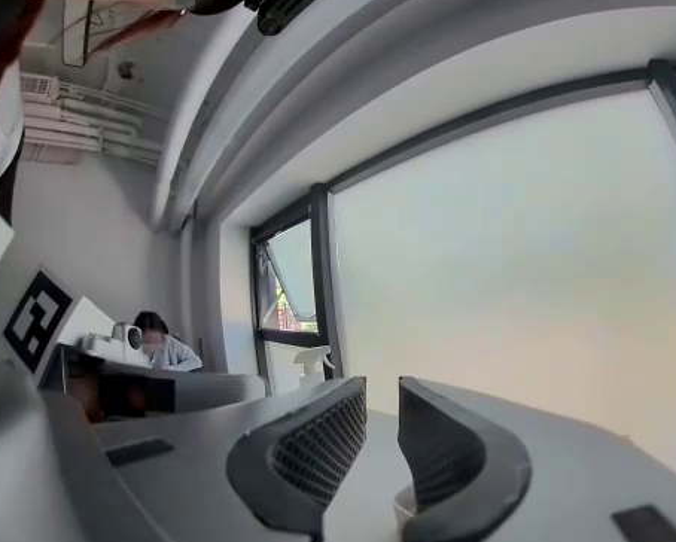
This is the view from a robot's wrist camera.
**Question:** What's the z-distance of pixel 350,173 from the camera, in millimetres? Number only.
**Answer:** 1120

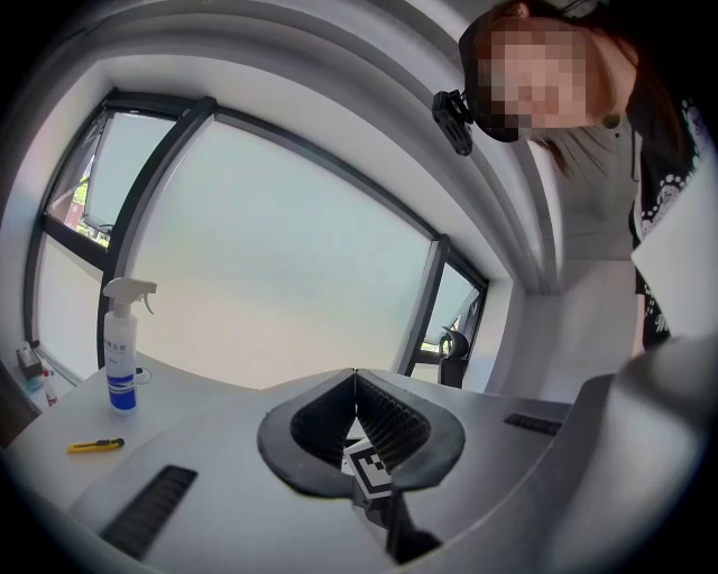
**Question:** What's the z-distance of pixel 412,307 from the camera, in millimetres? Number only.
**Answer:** 1144

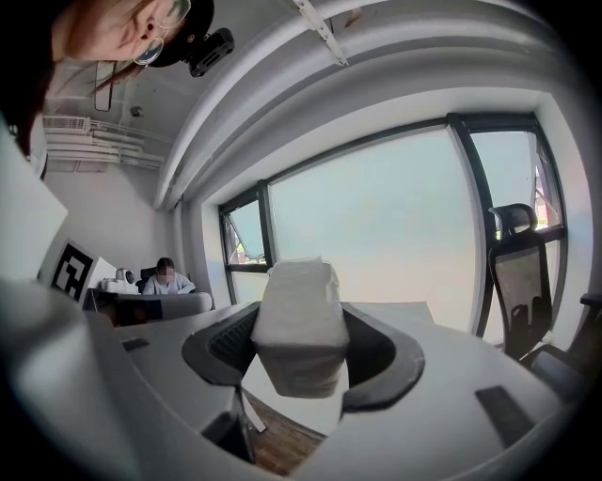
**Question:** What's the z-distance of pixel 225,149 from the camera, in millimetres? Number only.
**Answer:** 1067

